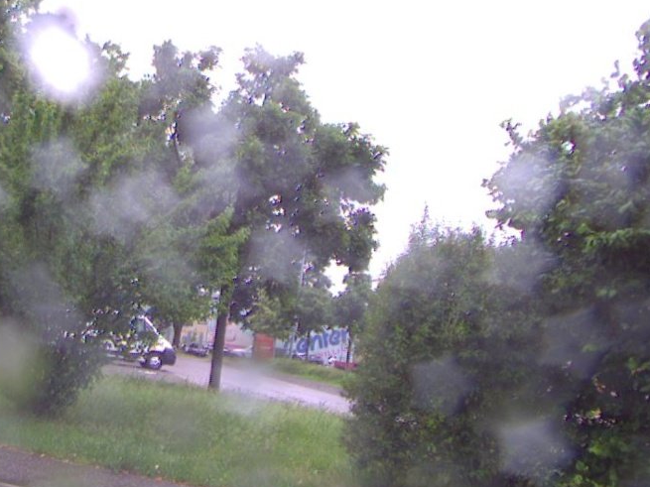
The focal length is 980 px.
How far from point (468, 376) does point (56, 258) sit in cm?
512

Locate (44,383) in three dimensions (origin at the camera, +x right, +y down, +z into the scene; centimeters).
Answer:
(-385, 183, 1298)

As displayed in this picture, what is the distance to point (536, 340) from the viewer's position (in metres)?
9.66

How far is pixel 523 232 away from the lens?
10355mm

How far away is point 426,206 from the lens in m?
11.0

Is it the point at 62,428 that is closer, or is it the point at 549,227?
the point at 549,227

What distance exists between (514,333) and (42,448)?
16.8ft

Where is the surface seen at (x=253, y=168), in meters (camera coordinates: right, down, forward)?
(-1.35, -1.30, 18.10)

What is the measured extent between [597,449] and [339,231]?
998 centimetres

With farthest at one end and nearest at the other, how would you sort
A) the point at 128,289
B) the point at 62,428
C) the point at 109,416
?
1. the point at 109,416
2. the point at 128,289
3. the point at 62,428

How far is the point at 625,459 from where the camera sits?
904cm

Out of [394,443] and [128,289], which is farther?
[128,289]

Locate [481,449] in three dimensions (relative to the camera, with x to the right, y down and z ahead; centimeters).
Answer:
(147, 193, 981)

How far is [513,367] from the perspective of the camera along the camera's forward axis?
10.2 m

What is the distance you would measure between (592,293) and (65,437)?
6176 mm

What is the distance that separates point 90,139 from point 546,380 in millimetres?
6454

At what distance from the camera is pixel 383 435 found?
405 inches

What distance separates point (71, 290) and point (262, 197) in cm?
686

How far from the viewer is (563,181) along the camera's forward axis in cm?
950

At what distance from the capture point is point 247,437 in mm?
11883

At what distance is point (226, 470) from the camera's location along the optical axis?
407 inches

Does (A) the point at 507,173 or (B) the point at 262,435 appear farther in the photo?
(B) the point at 262,435

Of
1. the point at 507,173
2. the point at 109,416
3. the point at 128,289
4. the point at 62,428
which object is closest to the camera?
the point at 507,173
